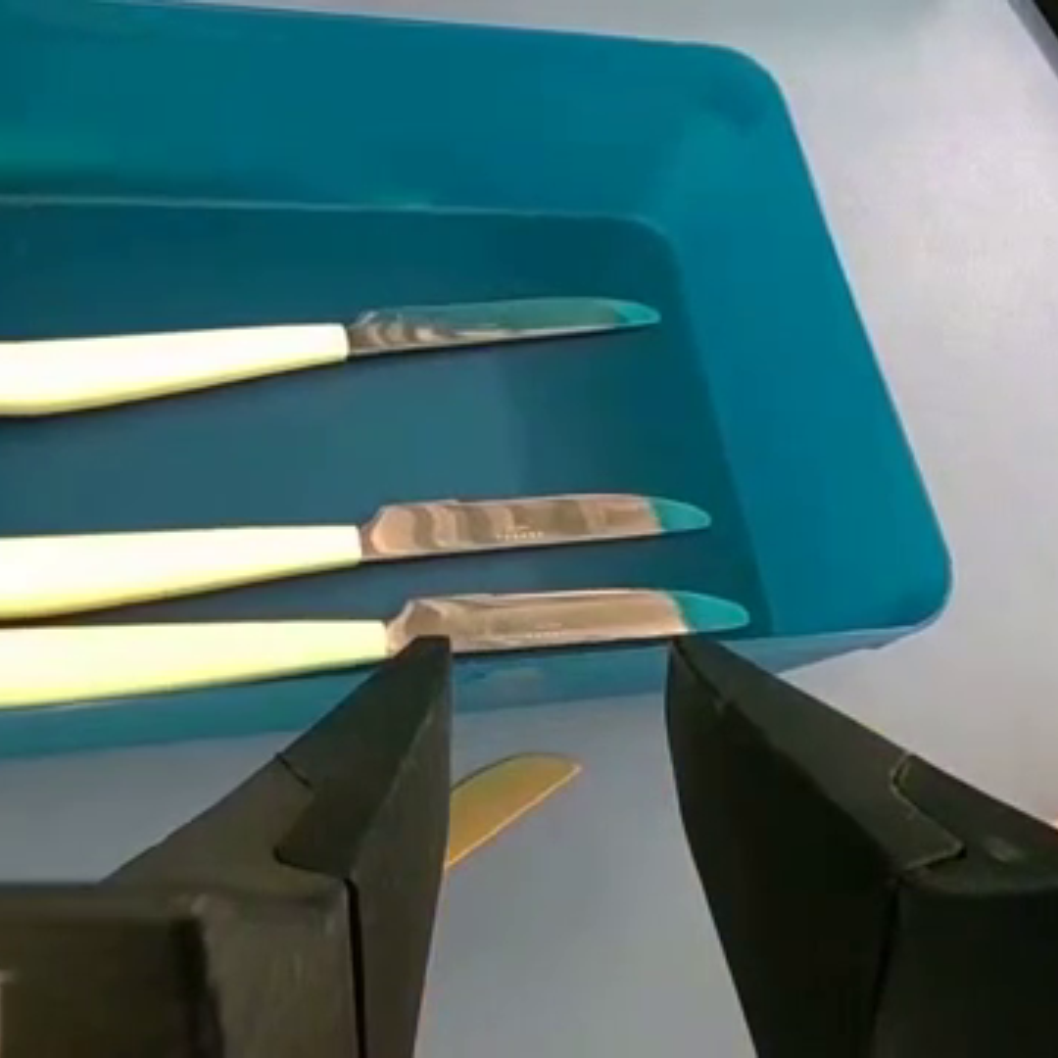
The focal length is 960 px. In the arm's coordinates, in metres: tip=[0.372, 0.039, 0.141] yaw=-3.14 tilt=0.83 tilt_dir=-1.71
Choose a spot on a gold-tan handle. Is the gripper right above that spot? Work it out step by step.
Gold-tan handle: at (504, 792)
Where the gripper would land: (443, 852)
Gap right in the picture ≈ 0.015 m
Gap up in the picture ≈ 0.016 m
Picture right, in the arm's axes = (cos(yaw), sin(yaw)) = (cos(-3.14), sin(-3.14)) = (-1.000, -0.002)
Picture up, in the arm's axes = (-sin(yaw), cos(yaw)) = (0.002, -1.000)
Move = gap right · picture right + gap up · picture up = 0.015 · (-1.000, -0.002) + 0.016 · (0.002, -1.000) = (-0.015, -0.016) m
New position = tip + move = (0.372, 0.039) + (-0.015, -0.016) = (0.357, 0.023) m
Distance to move = √((-0.015)² + (-0.016)²) = 0.022 m
Lined up (within 0.02 m)? 0.022 ≥ 0.02, so no
